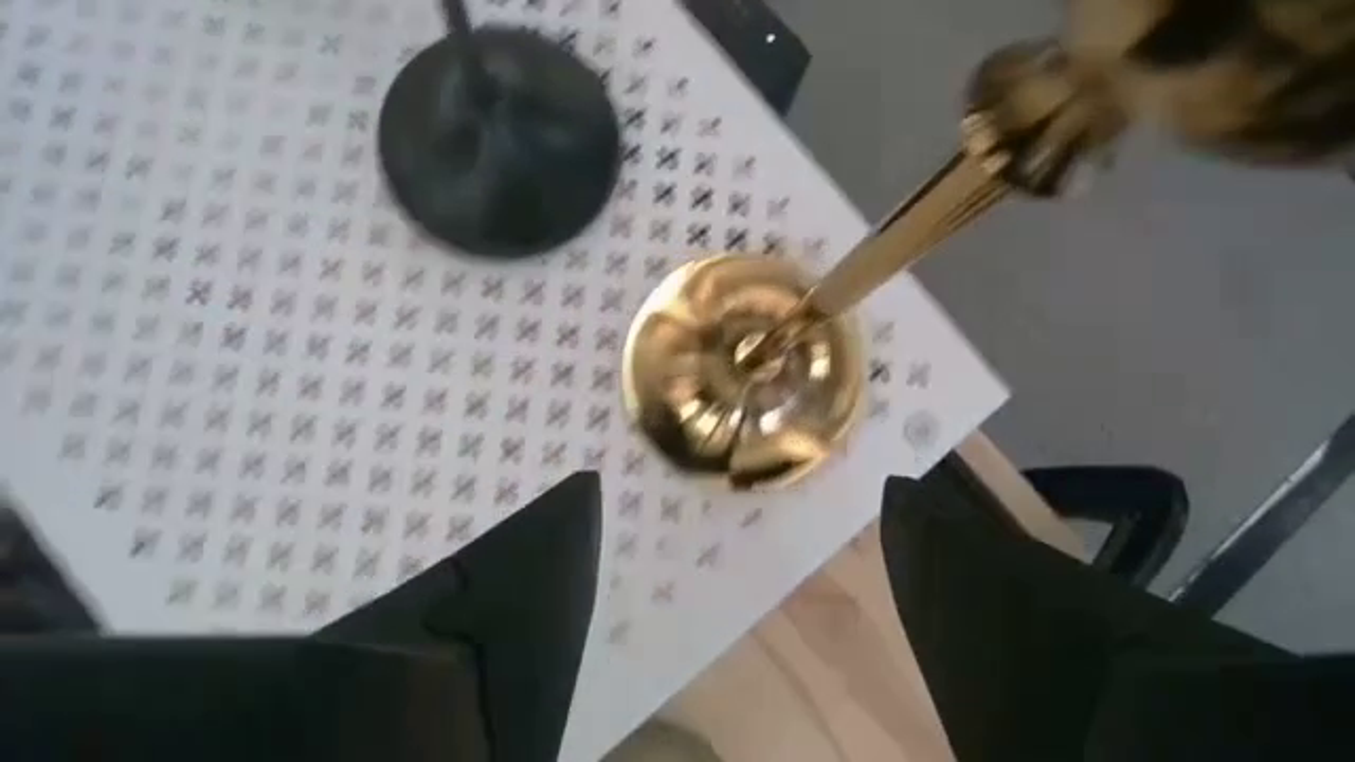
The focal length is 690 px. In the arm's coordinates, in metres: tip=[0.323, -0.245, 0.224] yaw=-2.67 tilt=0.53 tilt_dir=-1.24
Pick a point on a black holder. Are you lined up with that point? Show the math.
Black holder: pixel (500, 130)
Spot straight below the gripper: (692, 497)
Gap right in the image ≈ -0.052 m
Gap up in the image ≈ 0.092 m
Image right, in the arm's axes = (cos(yaw), sin(yaw)) = (cos(-2.67), sin(-2.67)) = (-0.891, -0.454)
Image up, in the arm's axes = (-sin(yaw), cos(yaw)) = (0.454, -0.891)
Move = gap right × image right + gap up × image up = -0.052 × (-0.891, -0.454) + 0.092 × (0.454, -0.891) = (0.088, -0.058) m
New position = tip + move = (0.323, -0.245) + (0.088, -0.058) = (0.411, -0.303) m
Length of the move = √(0.088² + (-0.058)²) = 0.105 m
Lined up (within 0.02 m)? 0.105 ≥ 0.02, so no
